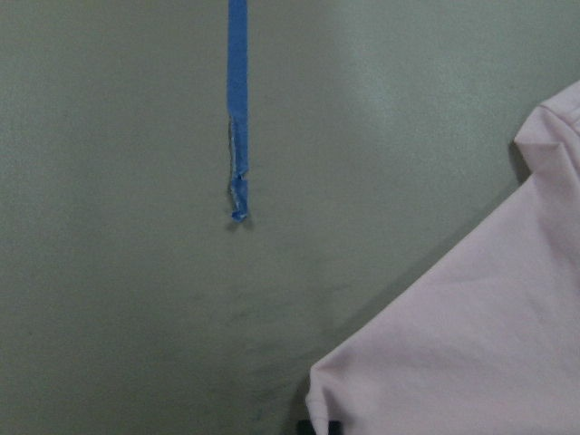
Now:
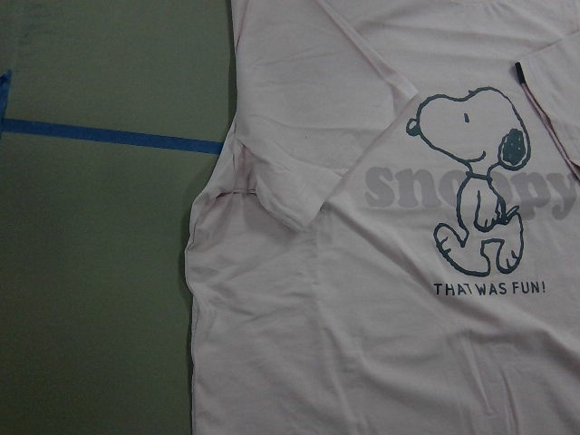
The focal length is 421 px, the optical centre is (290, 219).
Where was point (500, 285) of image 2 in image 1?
out of view
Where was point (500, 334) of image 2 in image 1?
out of view
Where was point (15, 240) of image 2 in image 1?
out of view
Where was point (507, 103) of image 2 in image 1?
out of view
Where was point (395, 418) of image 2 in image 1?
out of view
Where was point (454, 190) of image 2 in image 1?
out of view
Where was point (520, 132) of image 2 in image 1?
out of view
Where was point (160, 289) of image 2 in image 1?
out of view
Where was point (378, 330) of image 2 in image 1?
out of view
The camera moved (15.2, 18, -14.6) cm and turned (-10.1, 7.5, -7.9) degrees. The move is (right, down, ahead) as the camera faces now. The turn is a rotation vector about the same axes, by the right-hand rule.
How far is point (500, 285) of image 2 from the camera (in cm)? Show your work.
Same point in image 1: out of view, so can't triangulate
Estimated depth ≈ 36.5 cm
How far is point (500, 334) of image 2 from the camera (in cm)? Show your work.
Same point in image 1: out of view, so can't triangulate
Estimated depth ≈ 35.8 cm
